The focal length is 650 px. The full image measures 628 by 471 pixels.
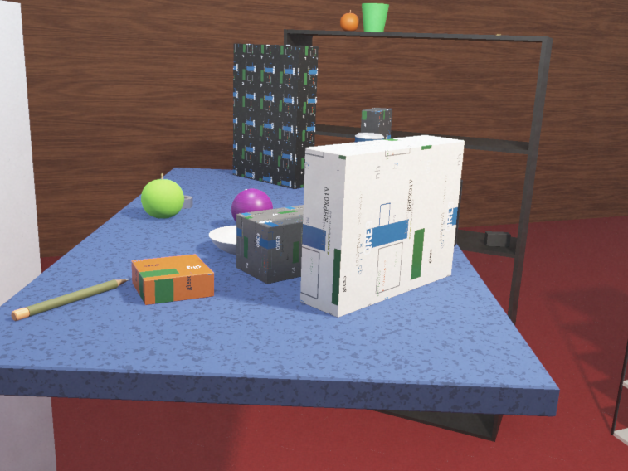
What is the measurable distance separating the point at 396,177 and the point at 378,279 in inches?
4.61

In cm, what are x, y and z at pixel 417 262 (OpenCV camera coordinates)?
(12.6, 3.3, 78.7)

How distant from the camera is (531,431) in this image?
218.8cm

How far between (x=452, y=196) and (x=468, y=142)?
1.239m

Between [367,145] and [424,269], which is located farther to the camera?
[424,269]

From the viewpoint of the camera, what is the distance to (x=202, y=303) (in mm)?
727

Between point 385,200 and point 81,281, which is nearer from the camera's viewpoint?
point 385,200

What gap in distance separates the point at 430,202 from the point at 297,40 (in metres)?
1.513

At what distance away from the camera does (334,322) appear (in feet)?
2.262

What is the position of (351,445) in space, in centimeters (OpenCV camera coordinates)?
(11.9, 66.9, 207.0)

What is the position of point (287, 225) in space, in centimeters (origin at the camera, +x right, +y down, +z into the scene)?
(-3.2, -1.2, 78.9)

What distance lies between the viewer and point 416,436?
213.4 cm

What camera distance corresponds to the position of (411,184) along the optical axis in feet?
2.439

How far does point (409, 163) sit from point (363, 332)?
0.199m

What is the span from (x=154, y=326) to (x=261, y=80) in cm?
80.2

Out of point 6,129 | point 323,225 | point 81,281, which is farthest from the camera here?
point 6,129

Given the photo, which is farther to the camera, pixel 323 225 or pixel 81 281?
pixel 81 281

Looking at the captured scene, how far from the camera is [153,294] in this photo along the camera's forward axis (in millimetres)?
714

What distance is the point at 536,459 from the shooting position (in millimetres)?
2035

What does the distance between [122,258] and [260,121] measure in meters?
0.590

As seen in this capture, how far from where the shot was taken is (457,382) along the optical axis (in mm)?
572

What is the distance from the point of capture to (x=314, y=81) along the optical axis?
1.314m

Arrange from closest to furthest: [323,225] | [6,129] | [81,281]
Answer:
[323,225]
[81,281]
[6,129]
